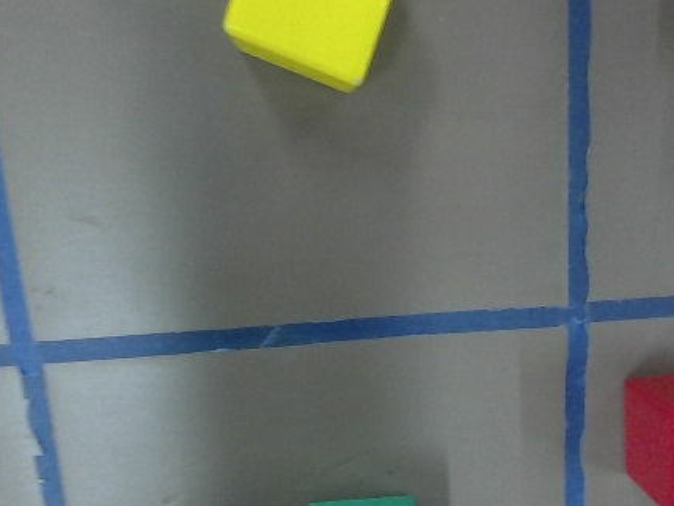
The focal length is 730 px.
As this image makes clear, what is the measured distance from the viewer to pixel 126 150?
30.2 centimetres

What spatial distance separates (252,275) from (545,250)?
5.08 inches

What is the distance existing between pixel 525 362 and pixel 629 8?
157mm

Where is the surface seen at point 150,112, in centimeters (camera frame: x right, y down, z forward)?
(-7.5, -5.6, 30.0)

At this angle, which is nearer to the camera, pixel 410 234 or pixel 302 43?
pixel 302 43

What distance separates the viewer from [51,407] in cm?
31.8

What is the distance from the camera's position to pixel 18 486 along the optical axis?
0.323 m

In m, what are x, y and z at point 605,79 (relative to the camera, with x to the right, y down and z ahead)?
(0.114, -0.074, 0.307)

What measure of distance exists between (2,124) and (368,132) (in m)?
0.145

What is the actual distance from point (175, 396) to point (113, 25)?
154 mm

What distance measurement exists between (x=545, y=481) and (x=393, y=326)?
10.8cm

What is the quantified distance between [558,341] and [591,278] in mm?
32

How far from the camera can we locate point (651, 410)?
305 millimetres

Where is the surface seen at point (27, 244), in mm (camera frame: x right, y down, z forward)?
(-127, -3, 307)

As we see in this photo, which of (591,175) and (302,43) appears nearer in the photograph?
(302,43)

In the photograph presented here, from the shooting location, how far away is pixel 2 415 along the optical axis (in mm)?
318

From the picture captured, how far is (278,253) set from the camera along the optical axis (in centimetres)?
31.2

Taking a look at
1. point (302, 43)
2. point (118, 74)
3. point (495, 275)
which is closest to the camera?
point (302, 43)

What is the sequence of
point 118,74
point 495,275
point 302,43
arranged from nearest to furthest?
point 302,43, point 118,74, point 495,275

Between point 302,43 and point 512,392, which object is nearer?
point 302,43

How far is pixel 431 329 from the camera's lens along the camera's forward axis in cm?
32.1

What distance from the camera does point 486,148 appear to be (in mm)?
309

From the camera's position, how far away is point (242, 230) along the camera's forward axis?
0.310 meters
